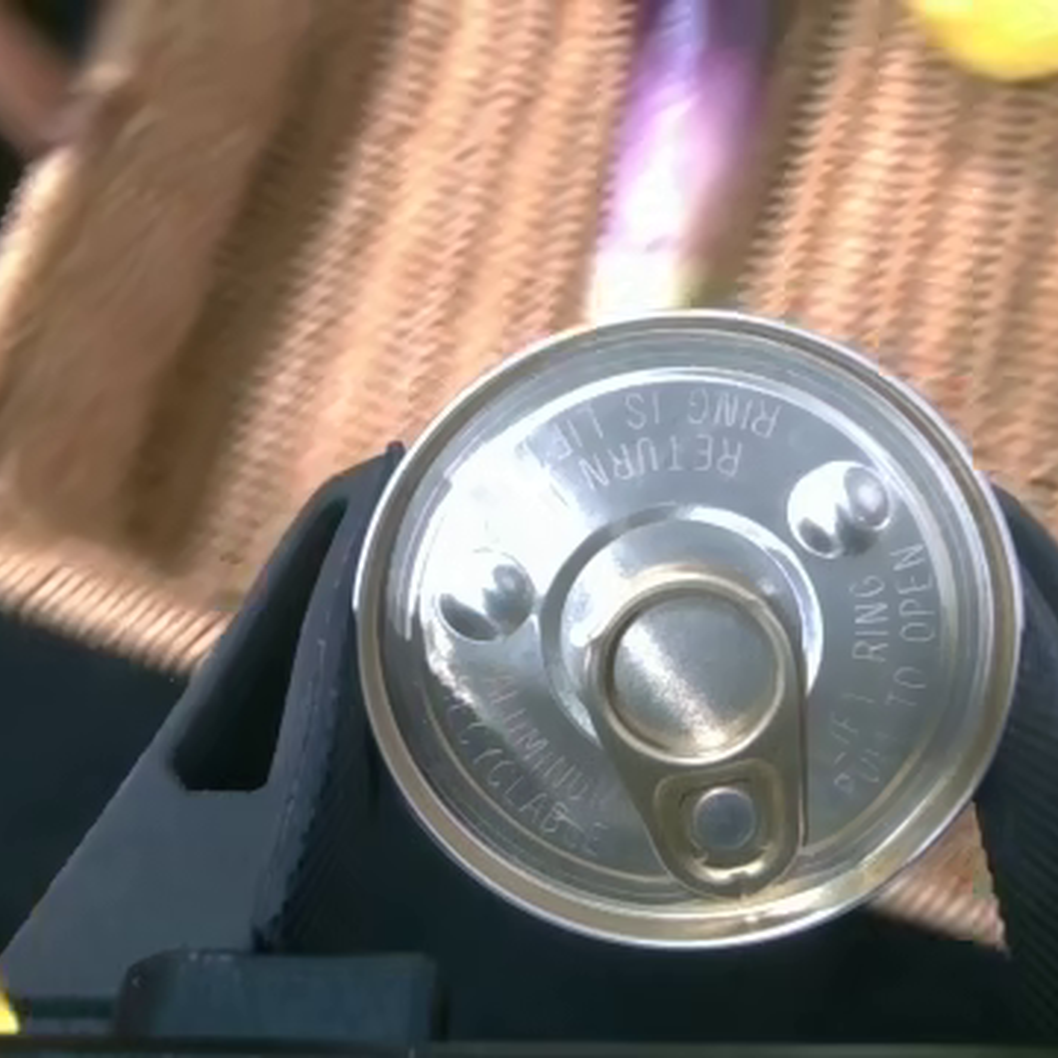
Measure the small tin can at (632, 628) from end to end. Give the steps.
Physical span ≈ 6.9 cm
Edge pixels: (360, 628), (1018, 628)
Apparent span = 1018 - 360 = 658 px
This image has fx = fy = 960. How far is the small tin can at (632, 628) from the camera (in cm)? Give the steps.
Distance from the camera = focal length * physical span / apparent span = 960 * 6.9 / 658 = 10.1 cm
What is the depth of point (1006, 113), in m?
0.257
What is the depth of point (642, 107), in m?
0.217
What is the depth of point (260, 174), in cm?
25.6
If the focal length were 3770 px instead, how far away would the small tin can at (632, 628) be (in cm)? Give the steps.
Distance from the camera = focal length * physical span / apparent span = 3770 * 6.9 / 658 = 39.5 cm
